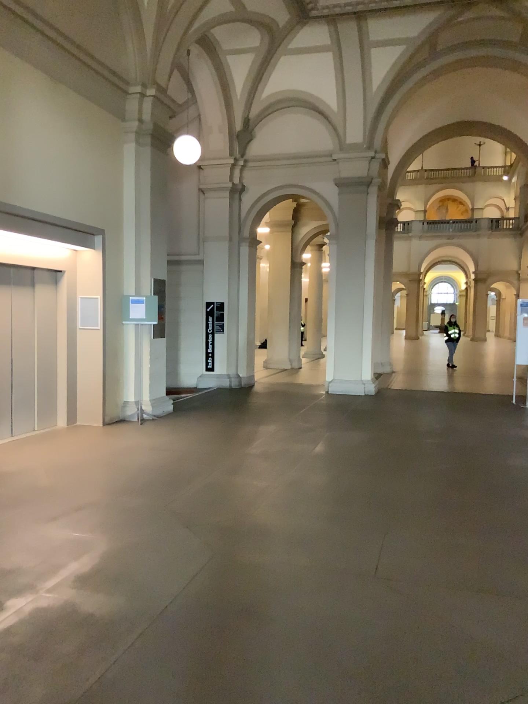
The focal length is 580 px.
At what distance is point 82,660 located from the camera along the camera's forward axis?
8.54 feet

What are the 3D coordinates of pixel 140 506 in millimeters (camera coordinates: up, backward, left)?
(-1259, -4551, 955)

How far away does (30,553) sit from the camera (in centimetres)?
369

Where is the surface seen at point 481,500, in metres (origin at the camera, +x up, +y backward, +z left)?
(-1.29, -4.82, -1.80)

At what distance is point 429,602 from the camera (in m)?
3.19

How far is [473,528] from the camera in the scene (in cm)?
427

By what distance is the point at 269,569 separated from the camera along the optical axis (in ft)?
11.6

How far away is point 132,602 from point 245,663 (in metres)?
0.80

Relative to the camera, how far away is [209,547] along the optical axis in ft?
12.6

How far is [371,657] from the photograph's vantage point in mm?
2674

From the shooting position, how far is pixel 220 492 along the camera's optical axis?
16.2 feet

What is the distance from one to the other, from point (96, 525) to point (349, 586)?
186 centimetres

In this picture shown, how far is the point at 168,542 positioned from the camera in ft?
12.8

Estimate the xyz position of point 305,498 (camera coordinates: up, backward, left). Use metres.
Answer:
(-1.27, -4.85, -0.35)
